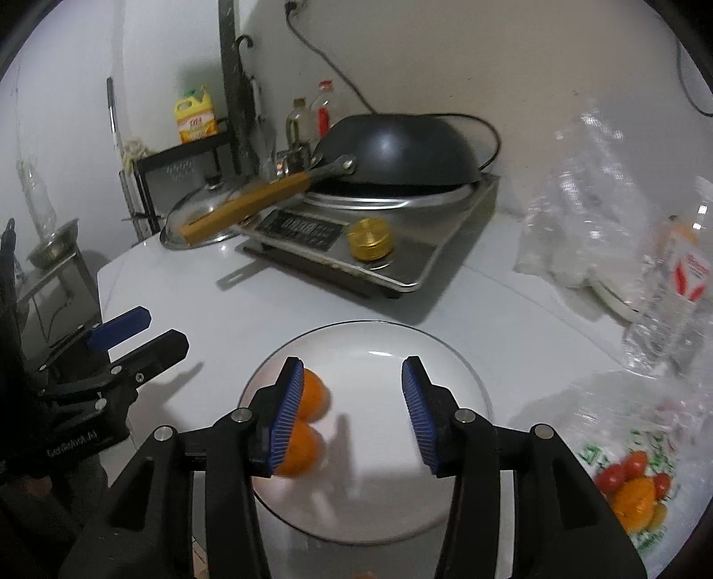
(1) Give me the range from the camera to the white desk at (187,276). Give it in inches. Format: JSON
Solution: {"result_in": 15.2}
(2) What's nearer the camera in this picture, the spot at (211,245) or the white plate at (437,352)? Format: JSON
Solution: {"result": "white plate at (437,352)"}
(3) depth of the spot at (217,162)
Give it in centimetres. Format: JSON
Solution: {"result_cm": 94.8}
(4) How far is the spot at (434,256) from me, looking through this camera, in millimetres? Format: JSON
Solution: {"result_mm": 240}
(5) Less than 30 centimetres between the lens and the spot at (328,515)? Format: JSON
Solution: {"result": true}
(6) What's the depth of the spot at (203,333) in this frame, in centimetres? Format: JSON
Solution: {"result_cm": 28.0}
